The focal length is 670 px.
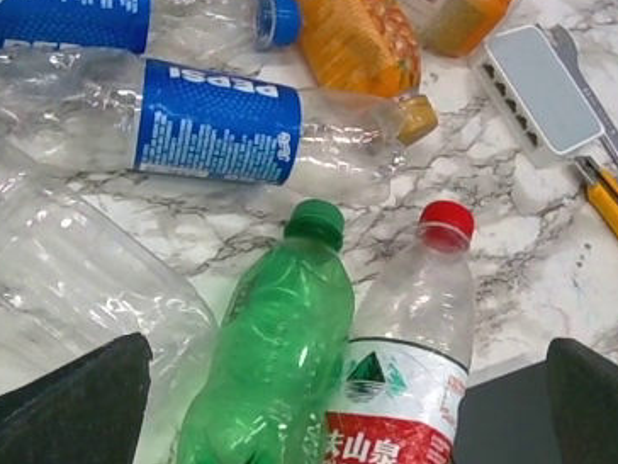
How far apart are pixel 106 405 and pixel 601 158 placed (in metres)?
0.482

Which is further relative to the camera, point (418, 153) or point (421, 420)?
point (418, 153)

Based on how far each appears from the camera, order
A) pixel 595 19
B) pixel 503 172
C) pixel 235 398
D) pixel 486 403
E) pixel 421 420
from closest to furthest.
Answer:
pixel 235 398 → pixel 421 420 → pixel 486 403 → pixel 503 172 → pixel 595 19

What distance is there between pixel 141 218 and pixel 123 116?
5.8 centimetres

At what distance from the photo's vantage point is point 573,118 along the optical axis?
486 mm

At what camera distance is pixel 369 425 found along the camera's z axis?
0.291m

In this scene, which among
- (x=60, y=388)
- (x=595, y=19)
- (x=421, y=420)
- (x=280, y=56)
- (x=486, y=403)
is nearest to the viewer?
(x=60, y=388)

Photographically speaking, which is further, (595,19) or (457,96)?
(595,19)

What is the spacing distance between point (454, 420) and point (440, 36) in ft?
0.913

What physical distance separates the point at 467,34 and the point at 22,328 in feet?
1.104

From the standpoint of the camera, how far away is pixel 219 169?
34.0 cm

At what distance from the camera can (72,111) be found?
12.64 inches

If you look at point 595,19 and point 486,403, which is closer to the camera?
point 486,403

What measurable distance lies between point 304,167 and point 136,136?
0.083 metres

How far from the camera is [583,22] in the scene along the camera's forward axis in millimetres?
580

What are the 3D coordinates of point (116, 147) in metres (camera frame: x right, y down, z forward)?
(-0.090, -0.040, 0.327)

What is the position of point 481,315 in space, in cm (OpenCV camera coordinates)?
(10.9, 5.2, 40.9)

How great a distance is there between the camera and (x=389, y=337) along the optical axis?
316 mm

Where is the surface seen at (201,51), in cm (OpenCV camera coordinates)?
(-6.0, -10.2, 39.3)

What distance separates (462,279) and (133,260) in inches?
6.80

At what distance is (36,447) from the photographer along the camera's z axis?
10.3cm

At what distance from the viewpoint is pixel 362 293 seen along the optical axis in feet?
1.256

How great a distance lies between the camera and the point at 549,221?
0.464m
